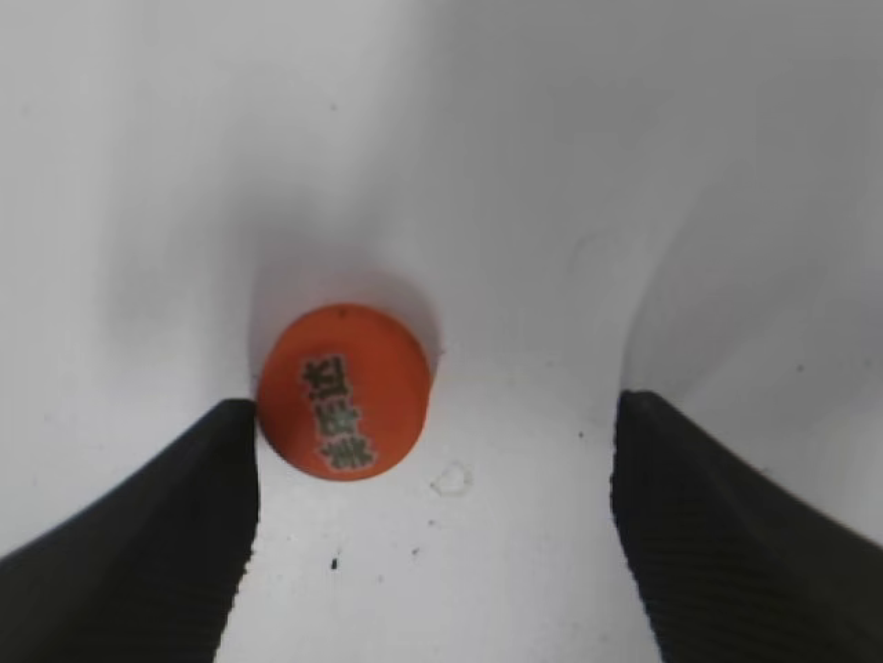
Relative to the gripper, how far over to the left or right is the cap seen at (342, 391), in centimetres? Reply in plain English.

The side-to-side move that centers the gripper on the cap seen at (342, 391) is 1.5 cm to the left.

